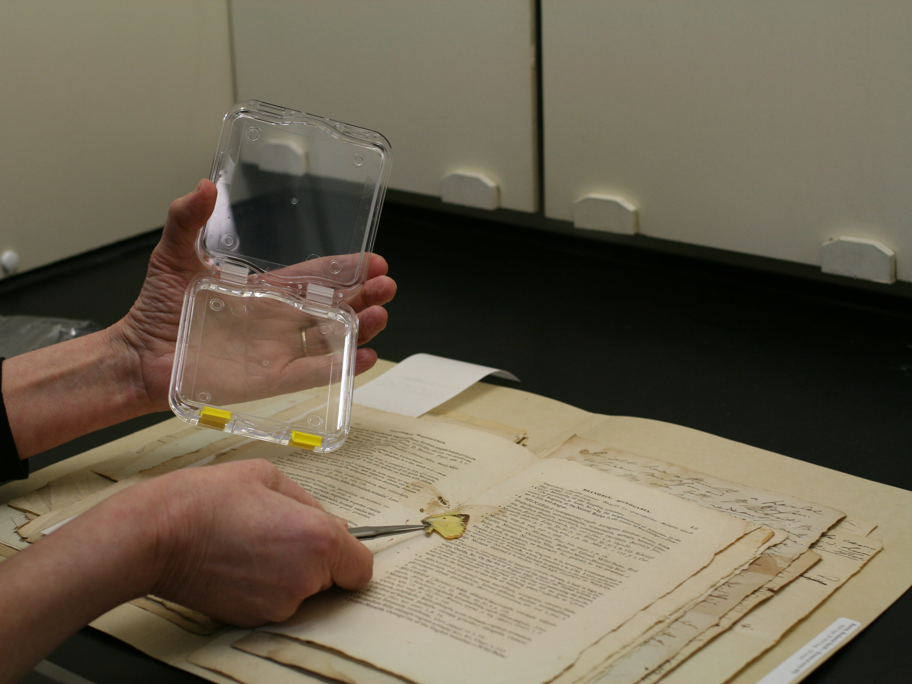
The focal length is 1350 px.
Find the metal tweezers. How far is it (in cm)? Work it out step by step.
Position in the image: (385, 530)
Edges: (349, 533), (431, 525)
Apparent span = sqrt((431 - 349)**2 + (533 - 525)**2) = 82 px
Actual span ~ 4.6 cm
Distance from the camera = focal length * actual span / apparent span = 1350 * 4.6 / 82 = 75.7 cm
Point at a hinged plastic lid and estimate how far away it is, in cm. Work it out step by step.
Position in the image: (279, 276)
Edges: (250, 436), (307, 114)
Apparent span = sqrt((307 - 250)**2 + (436 - 114)**2) = 327 px
Actual span ~ 21.5 cm
Distance from the camera = focal length * actual span / apparent span = 1350 * 21.5 / 327 = 88.8 cm
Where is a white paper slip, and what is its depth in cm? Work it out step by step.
Position in the image: (422, 383)
Edges: (356, 398), (520, 379)
Apparent span = sqrt((520 - 356)**2 + (398 - 379)**2) = 165 px
Actual span ~ 11.5 cm
Distance from the camera = focal length * actual span / apparent span = 1350 * 11.5 / 165 = 94.1 cm
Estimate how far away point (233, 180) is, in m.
0.900
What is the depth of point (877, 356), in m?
0.964
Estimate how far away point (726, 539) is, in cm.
73.6
